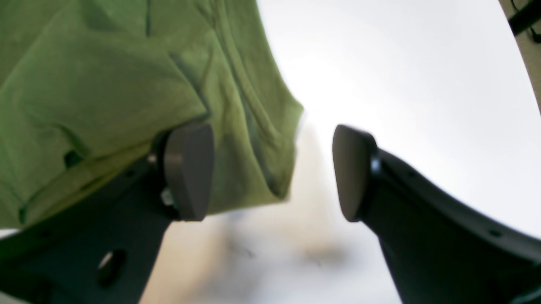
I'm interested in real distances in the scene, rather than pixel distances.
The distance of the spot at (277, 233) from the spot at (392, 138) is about 8 cm.
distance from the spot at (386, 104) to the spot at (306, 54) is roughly 5 cm
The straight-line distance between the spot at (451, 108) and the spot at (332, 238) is 9 cm.
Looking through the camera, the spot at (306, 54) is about 13 cm away.
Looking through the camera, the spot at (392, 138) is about 13 cm away.
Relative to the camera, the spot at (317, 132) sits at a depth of 13 cm.
